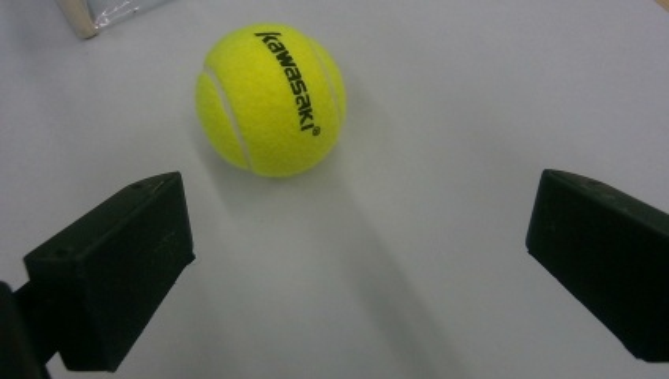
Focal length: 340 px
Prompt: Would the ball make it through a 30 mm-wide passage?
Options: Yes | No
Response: No

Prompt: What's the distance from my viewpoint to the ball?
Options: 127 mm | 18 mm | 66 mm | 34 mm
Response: 127 mm

